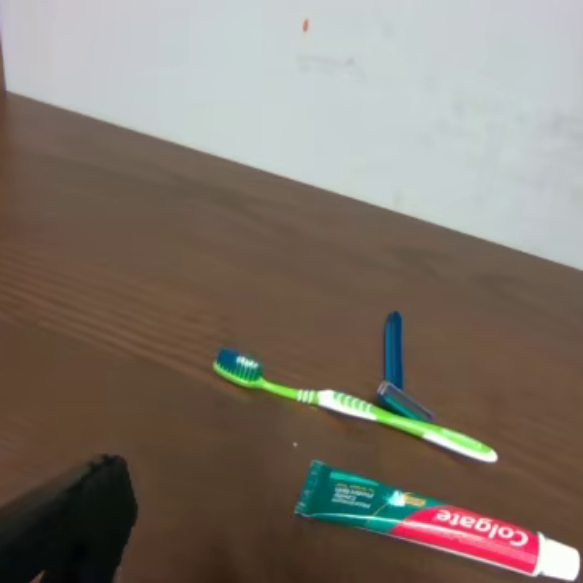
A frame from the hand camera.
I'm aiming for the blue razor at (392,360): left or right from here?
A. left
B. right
B
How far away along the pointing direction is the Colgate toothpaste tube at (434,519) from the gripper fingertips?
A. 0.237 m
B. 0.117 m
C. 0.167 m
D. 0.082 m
B
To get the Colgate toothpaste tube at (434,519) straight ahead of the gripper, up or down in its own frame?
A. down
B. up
A
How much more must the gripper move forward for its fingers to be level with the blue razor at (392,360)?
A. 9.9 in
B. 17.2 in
A
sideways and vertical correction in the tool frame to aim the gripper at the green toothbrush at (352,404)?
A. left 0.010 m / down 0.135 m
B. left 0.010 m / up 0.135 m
A
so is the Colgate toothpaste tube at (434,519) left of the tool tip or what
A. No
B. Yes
A
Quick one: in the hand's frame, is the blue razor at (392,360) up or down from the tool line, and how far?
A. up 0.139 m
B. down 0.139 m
B
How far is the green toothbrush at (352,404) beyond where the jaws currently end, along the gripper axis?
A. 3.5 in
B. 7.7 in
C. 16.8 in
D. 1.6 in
B
